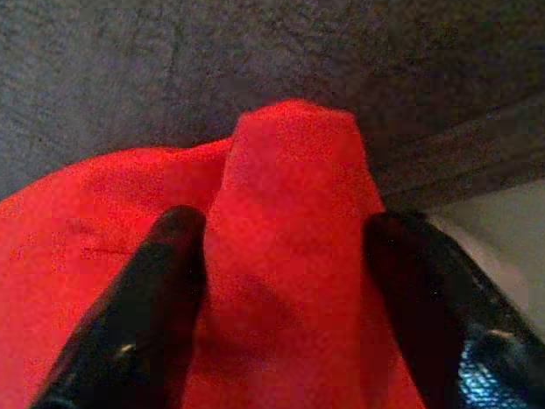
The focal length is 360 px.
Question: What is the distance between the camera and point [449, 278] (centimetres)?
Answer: 6.6 centimetres

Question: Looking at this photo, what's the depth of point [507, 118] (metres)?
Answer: 0.091 metres

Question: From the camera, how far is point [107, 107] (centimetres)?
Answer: 11.1 centimetres

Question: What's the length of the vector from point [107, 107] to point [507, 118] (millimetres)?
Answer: 116 millimetres

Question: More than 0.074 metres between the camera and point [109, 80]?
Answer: yes

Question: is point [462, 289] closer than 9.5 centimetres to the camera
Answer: yes

